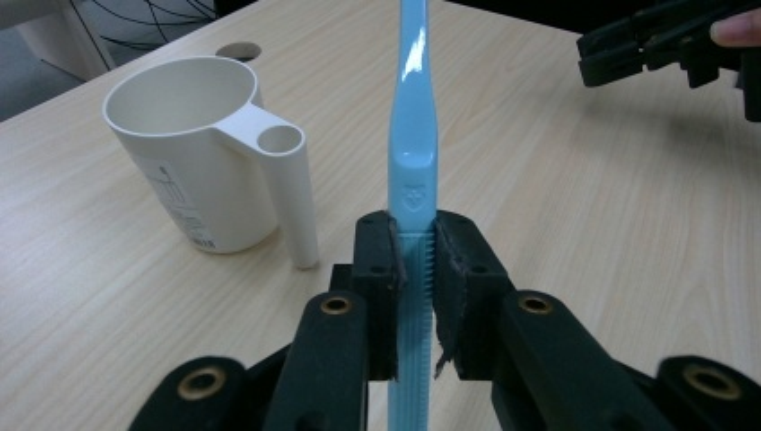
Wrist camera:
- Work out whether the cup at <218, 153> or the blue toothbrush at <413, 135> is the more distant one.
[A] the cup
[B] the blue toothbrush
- A
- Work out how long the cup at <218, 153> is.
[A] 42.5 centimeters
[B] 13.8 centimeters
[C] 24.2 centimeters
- B
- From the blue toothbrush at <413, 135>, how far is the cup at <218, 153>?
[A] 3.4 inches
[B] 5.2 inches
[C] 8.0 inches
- B
